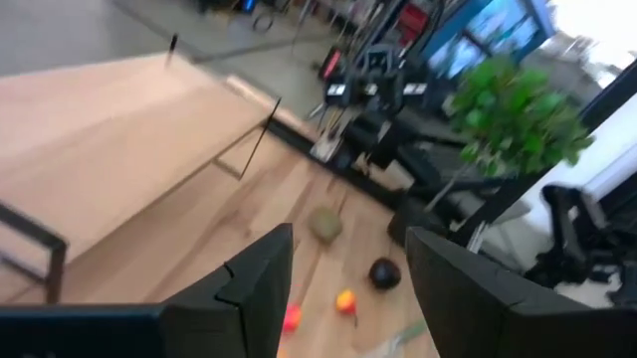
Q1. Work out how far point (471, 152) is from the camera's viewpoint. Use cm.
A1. Looks like 55.7cm.

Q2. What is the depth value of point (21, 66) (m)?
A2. Roughly 1.513m.

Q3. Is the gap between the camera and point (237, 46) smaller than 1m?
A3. no

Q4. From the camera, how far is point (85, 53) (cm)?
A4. That's 176.7cm.

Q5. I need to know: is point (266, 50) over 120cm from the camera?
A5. yes

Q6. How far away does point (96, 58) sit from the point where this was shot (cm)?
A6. It's roughly 178.2cm from the lens.

